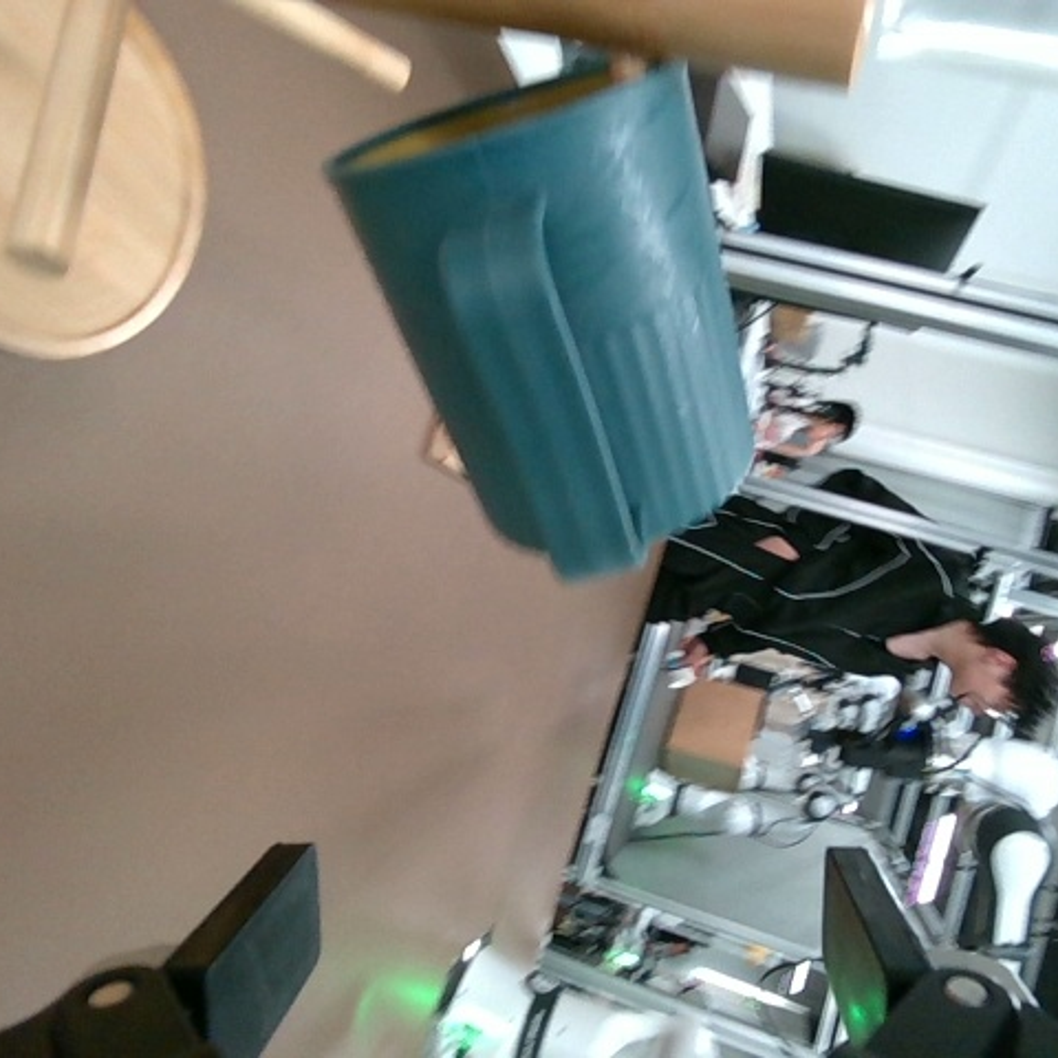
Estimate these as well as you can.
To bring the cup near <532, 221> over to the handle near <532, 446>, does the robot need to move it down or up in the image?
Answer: Down
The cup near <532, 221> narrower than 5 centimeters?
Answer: No
